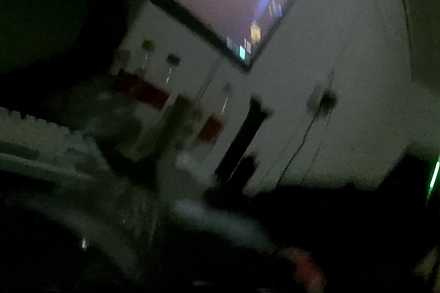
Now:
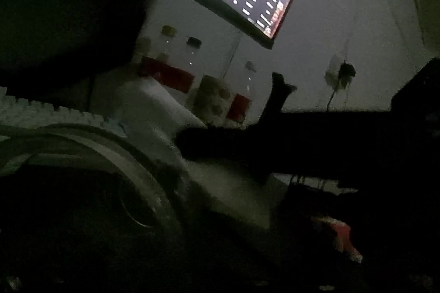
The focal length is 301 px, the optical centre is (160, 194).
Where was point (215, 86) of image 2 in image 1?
[189, 106]
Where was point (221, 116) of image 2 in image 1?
[192, 137]
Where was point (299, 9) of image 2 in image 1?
[283, 37]
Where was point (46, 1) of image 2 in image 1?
[30, 4]
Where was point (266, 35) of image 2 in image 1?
[244, 60]
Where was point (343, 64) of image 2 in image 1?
[326, 92]
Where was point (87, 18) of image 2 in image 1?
[69, 26]
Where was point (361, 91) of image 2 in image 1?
[342, 120]
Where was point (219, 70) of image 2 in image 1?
[194, 91]
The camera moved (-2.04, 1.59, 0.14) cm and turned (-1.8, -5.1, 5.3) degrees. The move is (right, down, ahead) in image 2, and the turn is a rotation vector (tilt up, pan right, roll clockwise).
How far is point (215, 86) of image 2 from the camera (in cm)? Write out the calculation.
In image 1: (189, 106)
Lens distortion: too large to triangulate
Depth by eye: about 57.1 cm
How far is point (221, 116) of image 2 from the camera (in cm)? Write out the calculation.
In image 1: (192, 137)
Lens distortion: small
Without the rotation = (192, 137) rotated by (1.8, 5.1, -5.3) degrees = (214, 122)
Parallax in x = 214 - 221 = -7 px, too small to triangulate
Depth by eye: about 60.2 cm
